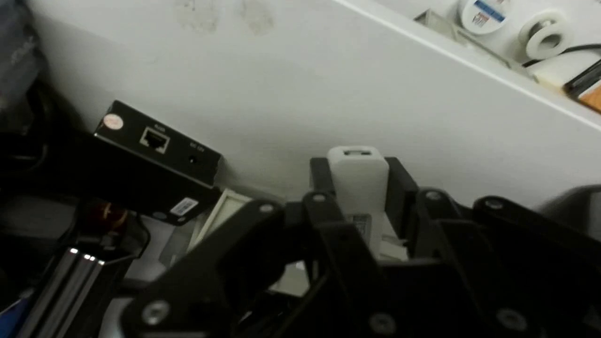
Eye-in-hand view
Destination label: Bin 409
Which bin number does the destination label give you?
Bin 409
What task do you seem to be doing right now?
I seem to be picking up or placing a small white device with my gripper.
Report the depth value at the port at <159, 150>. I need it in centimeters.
24.7 centimetres
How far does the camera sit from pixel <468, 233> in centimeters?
9.8 centimetres
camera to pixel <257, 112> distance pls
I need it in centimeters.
22.5 centimetres
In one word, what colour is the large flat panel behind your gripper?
White
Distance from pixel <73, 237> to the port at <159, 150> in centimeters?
12.6 centimetres
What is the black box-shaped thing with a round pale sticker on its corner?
A small electronic device with a network-style socket
